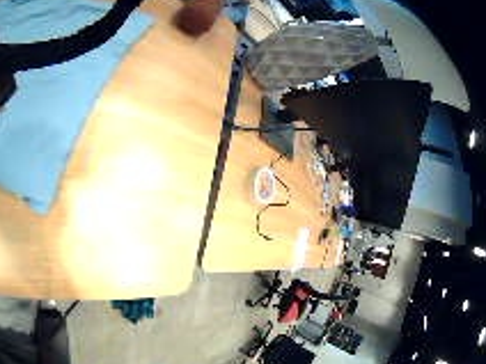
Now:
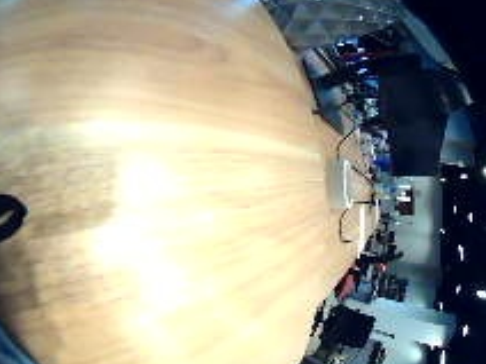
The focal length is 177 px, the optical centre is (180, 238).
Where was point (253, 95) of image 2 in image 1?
[190, 129]
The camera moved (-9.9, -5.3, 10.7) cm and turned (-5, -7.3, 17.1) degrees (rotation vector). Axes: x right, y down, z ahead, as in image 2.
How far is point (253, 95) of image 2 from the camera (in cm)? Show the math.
Same point in image 1: (190, 129)
Lens distortion: too large to triangulate
Estimated depth ≈ 16.8 cm
